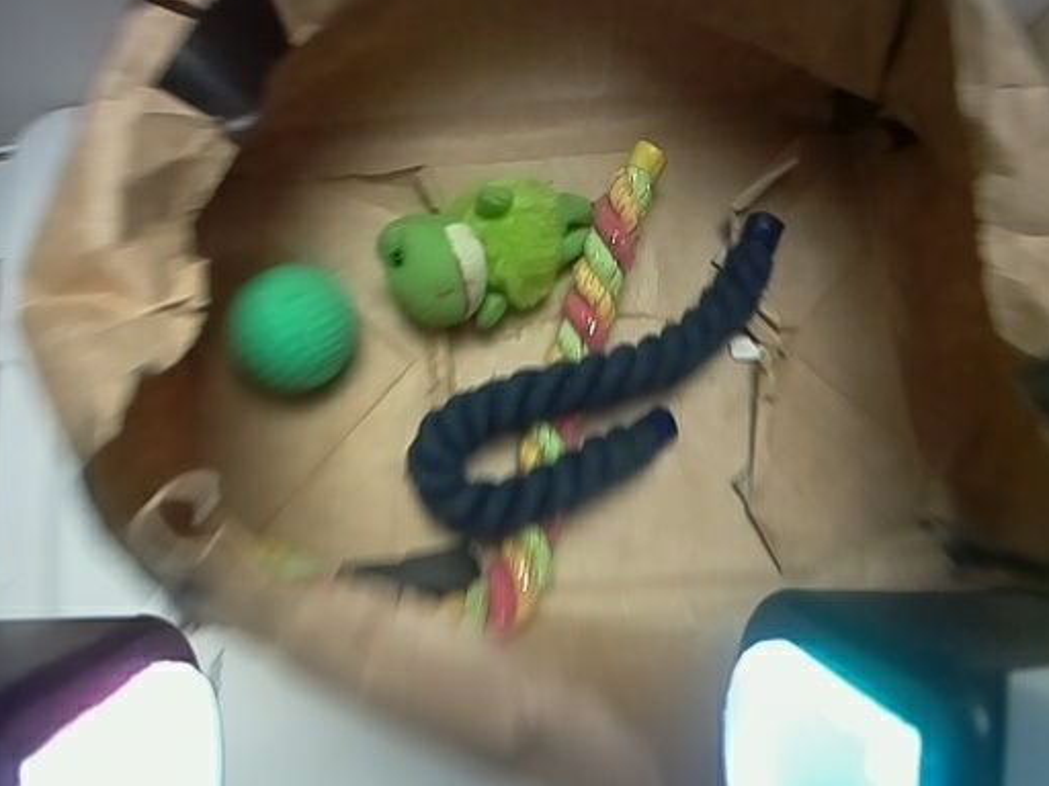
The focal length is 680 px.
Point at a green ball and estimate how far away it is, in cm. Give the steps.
Location: (291, 326)
Opposite edges: (228, 329), (355, 329)
Apparent size = 355 - 228 = 127 px
True size ≈ 4.0 cm
Distance from the camera = focal length · true size / apparent size = 680 · 4.0 / 127 = 21.4 cm
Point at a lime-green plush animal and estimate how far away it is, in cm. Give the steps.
Location: (482, 256)
Opposite edges: (468, 193), (515, 308)
Apparent size = √((515 - 468)² + (308 - 193)²) = 124 px
True size ≈ 4.0 cm
Distance from the camera = focal length · true size / apparent size = 680 · 4.0 / 124 = 21.9 cm
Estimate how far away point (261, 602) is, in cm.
11.1
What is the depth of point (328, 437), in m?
0.232
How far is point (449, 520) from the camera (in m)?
0.209
